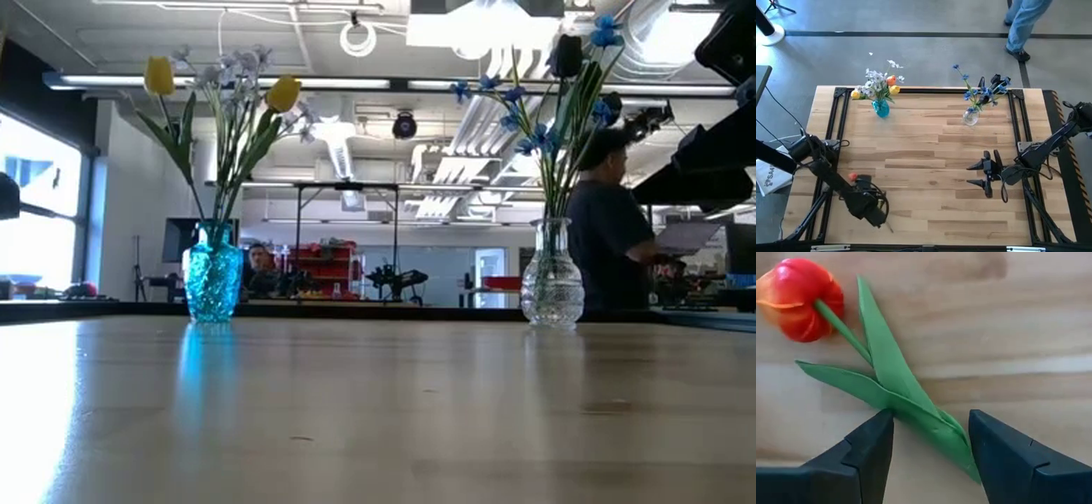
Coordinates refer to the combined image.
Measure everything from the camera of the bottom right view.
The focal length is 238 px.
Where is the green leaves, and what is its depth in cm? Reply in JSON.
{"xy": [889, 372], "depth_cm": 10.8}
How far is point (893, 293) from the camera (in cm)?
11.7
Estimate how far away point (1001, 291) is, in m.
0.106
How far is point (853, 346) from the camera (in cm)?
12.2
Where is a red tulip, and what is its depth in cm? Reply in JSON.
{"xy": [797, 297], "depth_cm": 9.6}
